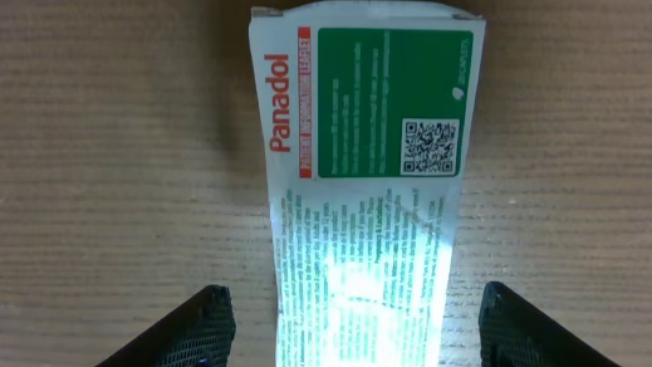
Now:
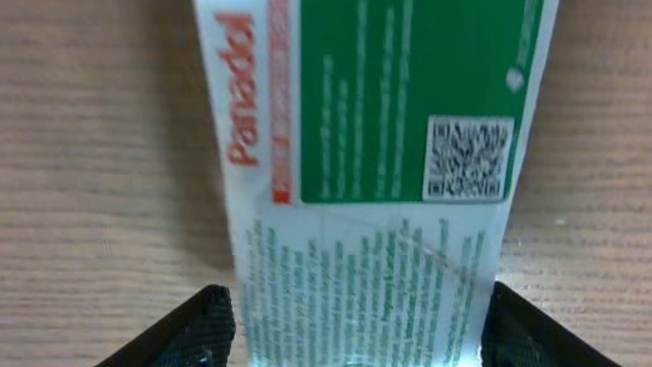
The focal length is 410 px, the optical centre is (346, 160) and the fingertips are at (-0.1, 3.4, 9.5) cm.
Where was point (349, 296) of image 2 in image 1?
[352, 244]
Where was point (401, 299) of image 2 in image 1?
[387, 246]
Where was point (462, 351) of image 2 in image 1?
[434, 289]
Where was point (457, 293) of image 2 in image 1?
[427, 242]
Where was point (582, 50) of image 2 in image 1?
[518, 73]
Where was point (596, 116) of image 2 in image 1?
[532, 120]
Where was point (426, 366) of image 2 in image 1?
[408, 299]
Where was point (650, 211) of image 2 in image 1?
[579, 193]
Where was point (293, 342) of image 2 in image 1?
[312, 280]
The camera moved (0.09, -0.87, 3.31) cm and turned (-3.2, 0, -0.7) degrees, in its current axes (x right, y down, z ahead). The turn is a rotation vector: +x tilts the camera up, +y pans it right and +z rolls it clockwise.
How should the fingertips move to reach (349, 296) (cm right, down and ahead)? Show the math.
Same point in image 1: (352, 244)
Lens distortion: small
Without the rotation = (352, 244) rotated by (3.2, 0, 0.7) degrees = (351, 220)
Parallax in y = 220 - 296 = -76 px
Pixels from centre = 220 - 160 = 60 px
Depth = (focal length × move down - pixels from centre × move ahead) / parallax = (410 × (-0.87) - 60 × 3.31) / (-76) = (-356.7 - 198.6) / (-76) = -555.3 / (-76) = 7.3 cm
Right of the camera = (x - centre x) × depth / focal length = (349 - 346) × 7.3 / 410 = 0.1 cm
Down from the camera = (y - centre y) × depth / focal length = (296 - 160) × 7.3 / 410 = 2.4 cm
Offset = (right, down, depth) - fingertips = (0.1, 2.4, 7.3) - (-0.1, 3.4, 9.5) = (0.2, -1.0, -2.2) cm
Between the fingers? no
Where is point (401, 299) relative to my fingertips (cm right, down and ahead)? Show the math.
Same point in image 1: (387, 246)
Lens distortion: small
Without the rotation = (387, 246) rotated by (3.2, 0, 0.7) degrees = (386, 223)
Parallax in y = 223 - 299 = -76 px
Pixels from centre = 223 - 160 = 63 px
Depth = (focal length × move down - pixels from centre × move ahead) / parallax = (410 × (-0.87) - 63 × 3.31) / (-76) = (-356.7 - 208.53) / (-76) = -565.23 / (-76) = 7.4 cm
Right of the camera = (x - centre x) × depth / focal length = (401 - 346) × 7.4 / 410 = 1.0 cm
Down from the camera = (y - centre y) × depth / focal length = (299 - 160) × 7.4 / 410 = 2.5 cm
Offset = (right, down, depth) - fingertips = (1.0, 2.5, 7.4) - (-0.1, 3.4, 9.5) = (1.1, -0.9, -2.1) cm
Between the fingers? maybe
